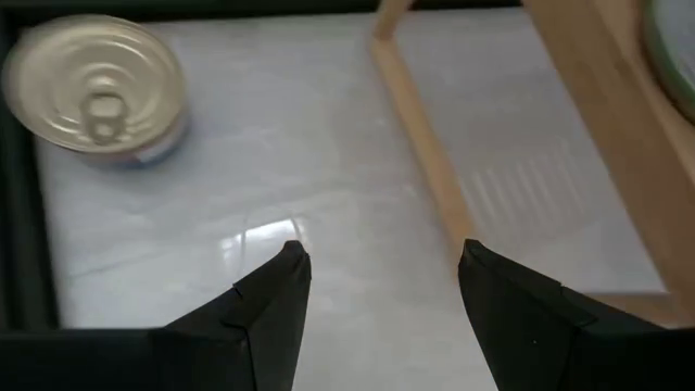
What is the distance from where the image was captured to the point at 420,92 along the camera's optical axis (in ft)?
1.046

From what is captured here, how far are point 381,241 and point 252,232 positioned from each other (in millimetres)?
97

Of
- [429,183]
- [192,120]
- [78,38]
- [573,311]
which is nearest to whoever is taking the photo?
[573,311]

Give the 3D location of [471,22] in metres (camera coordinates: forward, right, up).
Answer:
(0.360, 0.125, 0.182)

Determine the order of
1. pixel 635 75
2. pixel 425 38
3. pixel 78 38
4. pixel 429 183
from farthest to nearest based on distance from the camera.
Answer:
pixel 425 38 → pixel 429 183 → pixel 78 38 → pixel 635 75

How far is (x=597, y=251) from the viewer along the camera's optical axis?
1.067 feet

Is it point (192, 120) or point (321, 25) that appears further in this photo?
point (321, 25)

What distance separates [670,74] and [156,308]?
285mm

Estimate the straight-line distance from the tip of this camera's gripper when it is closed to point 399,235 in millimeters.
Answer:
171

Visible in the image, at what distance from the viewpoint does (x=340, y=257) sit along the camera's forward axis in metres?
0.261

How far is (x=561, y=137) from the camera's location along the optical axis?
1.151ft

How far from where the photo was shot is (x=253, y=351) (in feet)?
0.205

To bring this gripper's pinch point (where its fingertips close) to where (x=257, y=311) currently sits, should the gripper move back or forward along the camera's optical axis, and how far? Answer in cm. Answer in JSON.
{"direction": "back", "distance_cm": 4.5}

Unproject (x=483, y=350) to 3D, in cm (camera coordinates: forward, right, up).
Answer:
(8.9, 3.4, -3.9)

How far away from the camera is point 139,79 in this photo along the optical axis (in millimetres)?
212

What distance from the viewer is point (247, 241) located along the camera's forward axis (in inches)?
9.73

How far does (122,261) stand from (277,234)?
10.0 cm

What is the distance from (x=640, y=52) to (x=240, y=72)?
249 millimetres

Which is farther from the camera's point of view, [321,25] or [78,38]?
[321,25]

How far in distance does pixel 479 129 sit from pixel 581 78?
175mm

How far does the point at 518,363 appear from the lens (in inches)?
2.90

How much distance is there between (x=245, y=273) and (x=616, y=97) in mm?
226

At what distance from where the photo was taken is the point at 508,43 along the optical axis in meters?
0.366

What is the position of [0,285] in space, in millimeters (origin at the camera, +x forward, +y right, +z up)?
(193, -194, -48)

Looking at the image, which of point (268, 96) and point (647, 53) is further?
point (268, 96)

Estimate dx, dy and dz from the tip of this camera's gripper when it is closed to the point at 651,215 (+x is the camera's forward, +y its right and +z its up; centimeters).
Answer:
(3.3, 11.3, 1.2)

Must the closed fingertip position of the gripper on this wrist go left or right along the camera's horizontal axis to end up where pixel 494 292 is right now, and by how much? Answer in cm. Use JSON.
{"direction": "right", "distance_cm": 2.4}
